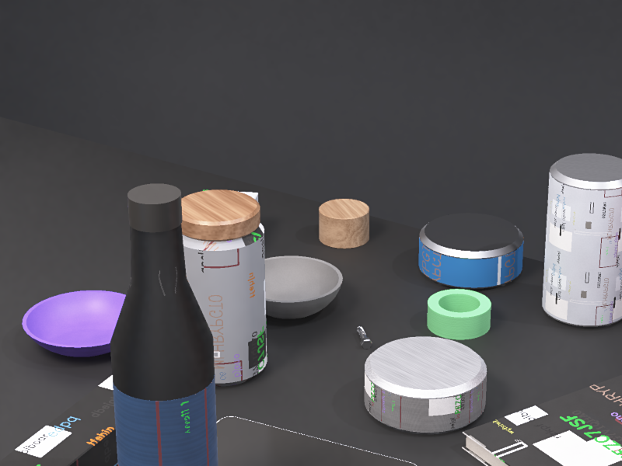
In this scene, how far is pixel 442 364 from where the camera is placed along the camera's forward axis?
3.752ft

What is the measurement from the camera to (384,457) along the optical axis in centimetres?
108.5

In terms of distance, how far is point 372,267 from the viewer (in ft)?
4.489

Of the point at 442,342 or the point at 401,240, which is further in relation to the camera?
the point at 401,240

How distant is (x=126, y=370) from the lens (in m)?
0.941

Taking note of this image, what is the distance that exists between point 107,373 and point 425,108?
2.153 feet

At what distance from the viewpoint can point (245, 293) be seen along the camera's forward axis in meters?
1.158

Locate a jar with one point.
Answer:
[228,278]

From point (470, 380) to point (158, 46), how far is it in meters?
0.931

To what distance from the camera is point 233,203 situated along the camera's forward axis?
1162 mm

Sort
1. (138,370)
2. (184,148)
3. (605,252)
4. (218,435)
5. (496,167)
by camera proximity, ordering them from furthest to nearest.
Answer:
(184,148) → (496,167) → (605,252) → (218,435) → (138,370)

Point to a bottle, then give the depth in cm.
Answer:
[162, 346], 93.2 cm

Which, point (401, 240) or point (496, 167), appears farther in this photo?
point (496, 167)

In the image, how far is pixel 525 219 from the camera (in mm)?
1731

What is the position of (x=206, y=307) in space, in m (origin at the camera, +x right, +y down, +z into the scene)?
(-0.073, 0.052, 1.157)

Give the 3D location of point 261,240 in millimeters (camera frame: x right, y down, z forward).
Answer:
(-35, 5, 1160)

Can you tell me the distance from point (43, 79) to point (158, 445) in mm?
1196

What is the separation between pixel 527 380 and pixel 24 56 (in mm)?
1086

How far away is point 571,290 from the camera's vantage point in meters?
1.252
